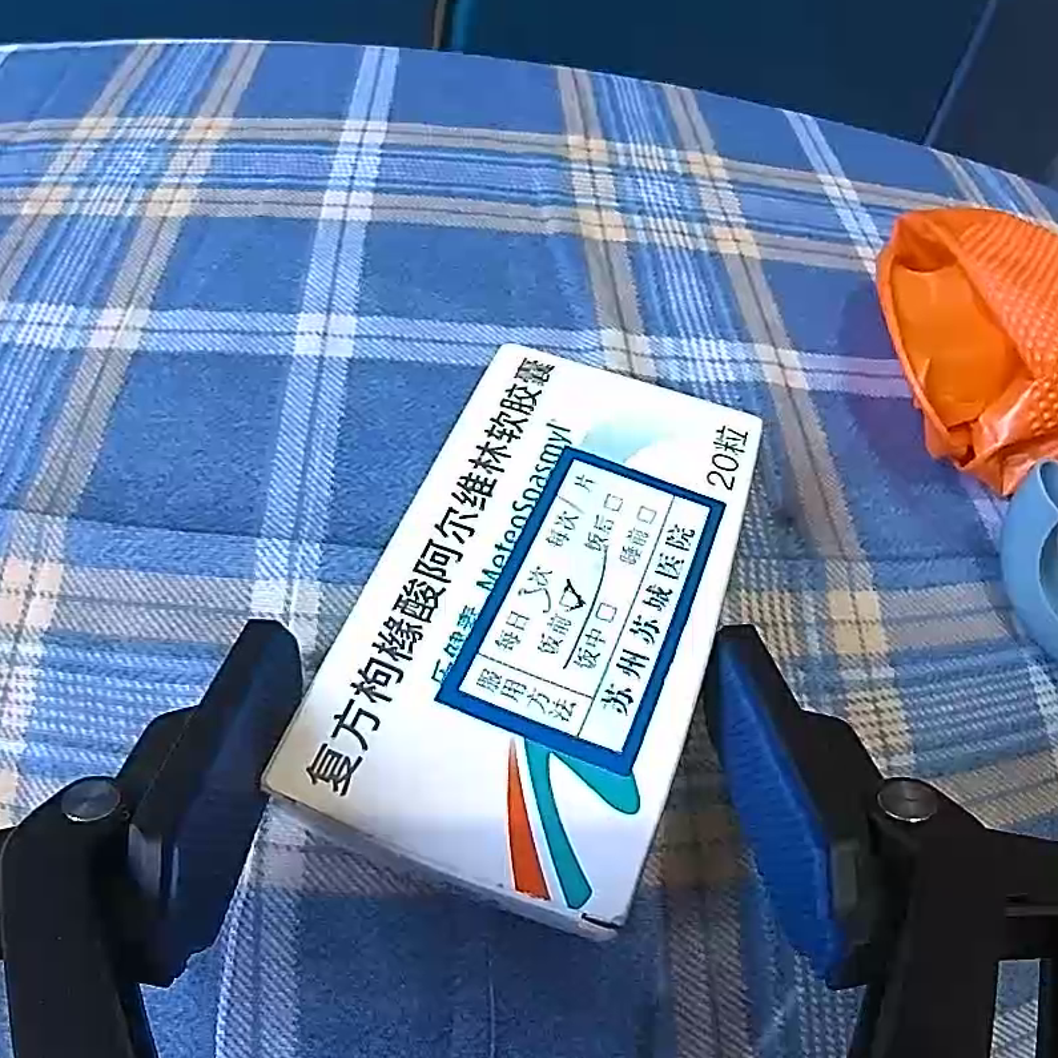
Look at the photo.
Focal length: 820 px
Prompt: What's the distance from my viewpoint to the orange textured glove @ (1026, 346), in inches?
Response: 6.2 inches.

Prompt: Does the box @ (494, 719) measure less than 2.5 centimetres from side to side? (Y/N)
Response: N.

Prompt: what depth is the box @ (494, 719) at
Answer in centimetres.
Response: 10.3 centimetres.

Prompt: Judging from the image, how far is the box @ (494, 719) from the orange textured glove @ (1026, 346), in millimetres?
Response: 141 millimetres.

